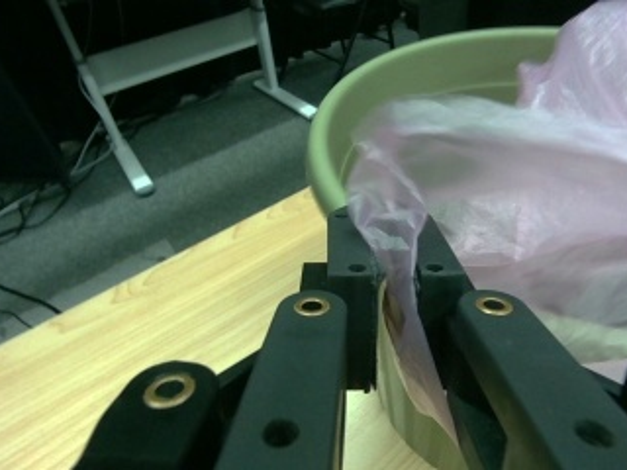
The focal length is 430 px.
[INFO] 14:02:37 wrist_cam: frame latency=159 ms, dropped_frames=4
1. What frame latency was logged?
The logged frame latency was 159 ms.
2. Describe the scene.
A black robotic gripper is pinching thin, pinkish plastic at a round green container on a light wooden surface. Behind it there is a grey carpeted floor with cables and the white legs of a piece of furniture.
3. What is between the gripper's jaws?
Part of a thin pinkish plastic sheet
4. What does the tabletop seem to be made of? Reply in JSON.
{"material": "wood"}
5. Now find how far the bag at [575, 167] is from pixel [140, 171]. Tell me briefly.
I'd say 173.2 cm.
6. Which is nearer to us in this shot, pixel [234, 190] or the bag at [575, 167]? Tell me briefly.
The closer one is the bag at [575, 167].
